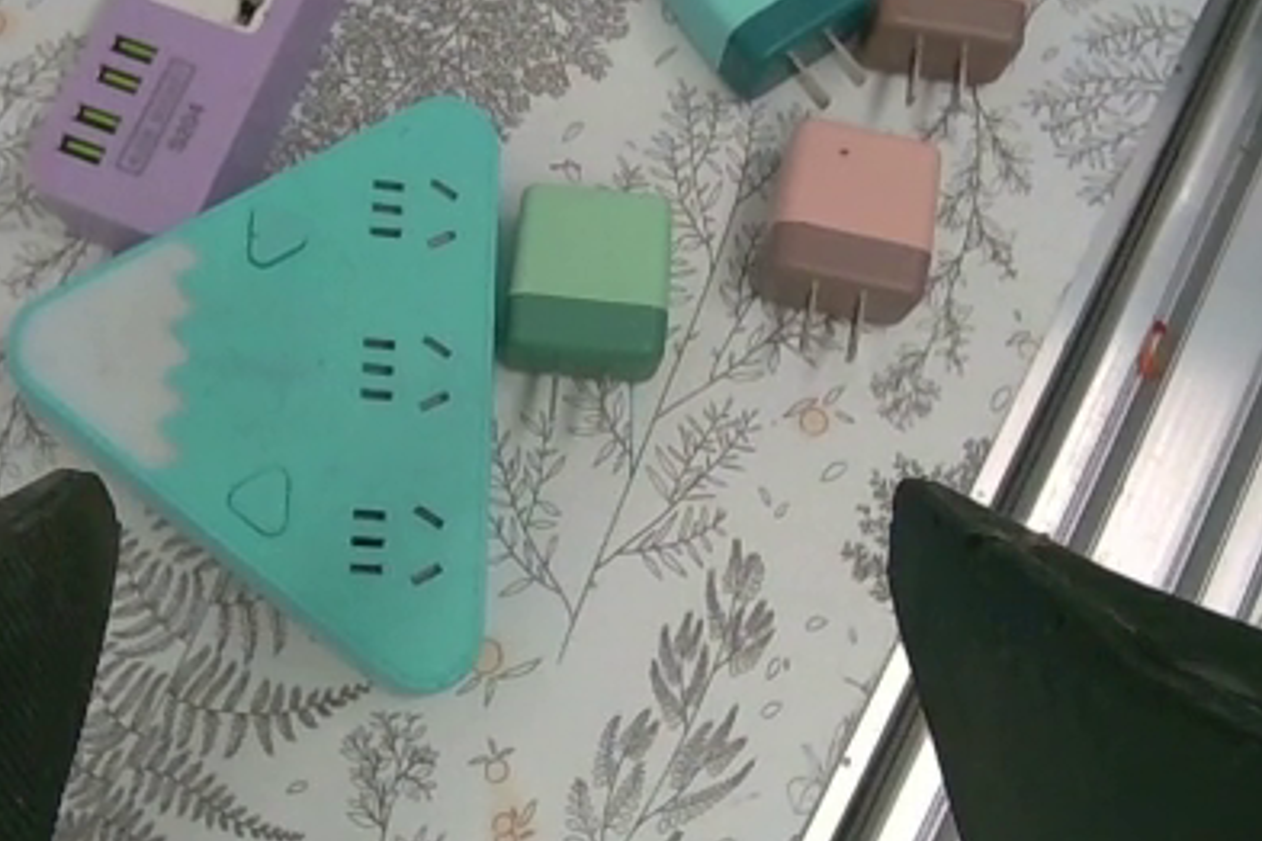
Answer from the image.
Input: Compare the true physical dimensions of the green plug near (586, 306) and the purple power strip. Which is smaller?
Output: green plug
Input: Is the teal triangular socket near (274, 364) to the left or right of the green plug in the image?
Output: left
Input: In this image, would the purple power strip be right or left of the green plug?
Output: left
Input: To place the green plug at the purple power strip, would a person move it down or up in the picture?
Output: up
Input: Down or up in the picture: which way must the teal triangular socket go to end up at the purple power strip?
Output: up
